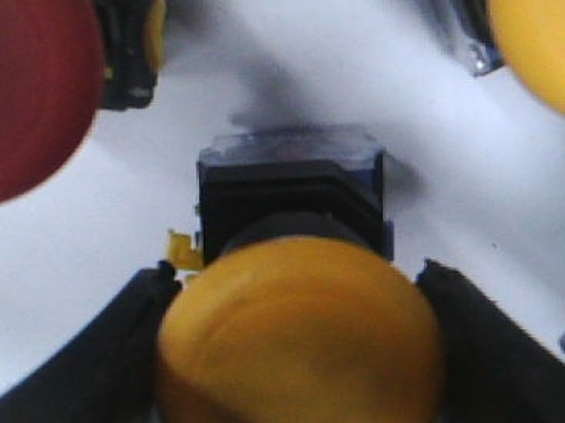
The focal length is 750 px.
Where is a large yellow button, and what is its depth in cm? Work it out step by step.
Location: (300, 370)
Edges: (158, 372), (443, 372)
Span in pixels = 443 - 158 = 285 px
Physical span ≈ 3.8 cm
Depth = focal length × physical span / span in pixels = 750 × 3.8 / 285 = 10.0 cm
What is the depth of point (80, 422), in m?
0.075
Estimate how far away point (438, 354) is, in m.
0.101
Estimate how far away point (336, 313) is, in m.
0.095
